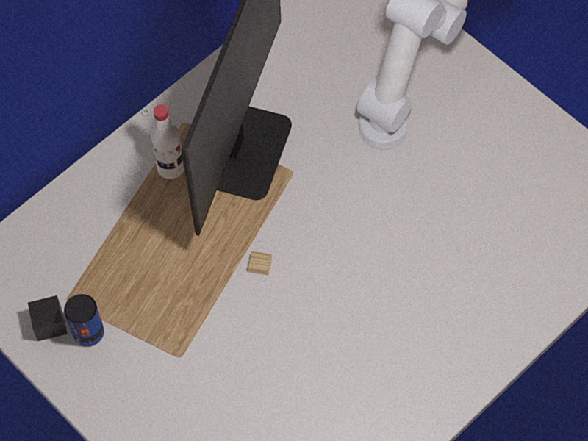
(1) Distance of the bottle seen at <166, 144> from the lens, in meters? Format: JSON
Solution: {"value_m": 3.21}
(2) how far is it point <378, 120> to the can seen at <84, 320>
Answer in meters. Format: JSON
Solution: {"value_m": 0.76}
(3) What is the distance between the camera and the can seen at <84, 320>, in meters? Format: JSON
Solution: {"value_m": 3.06}
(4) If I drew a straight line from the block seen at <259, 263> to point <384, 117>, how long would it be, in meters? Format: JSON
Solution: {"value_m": 0.41}
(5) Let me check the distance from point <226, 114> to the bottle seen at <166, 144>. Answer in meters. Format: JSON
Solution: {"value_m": 0.19}
